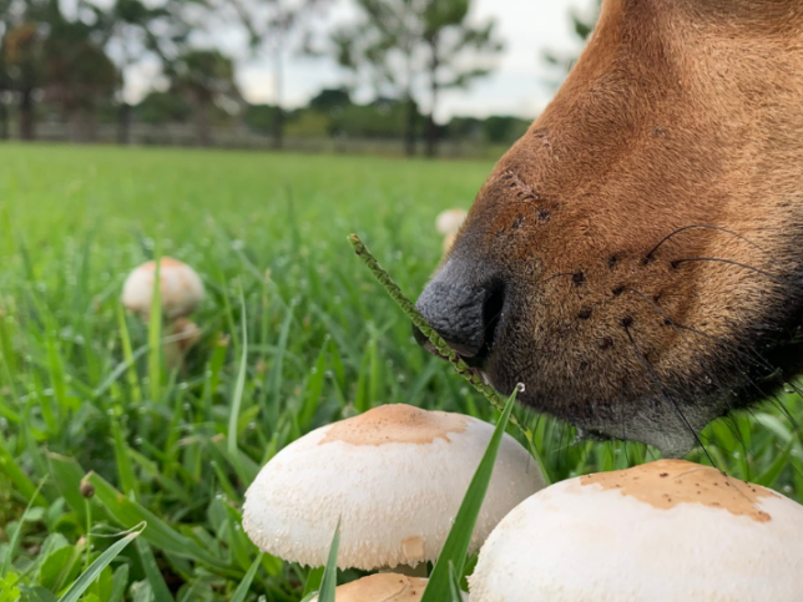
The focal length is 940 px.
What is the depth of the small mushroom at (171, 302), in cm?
33.3
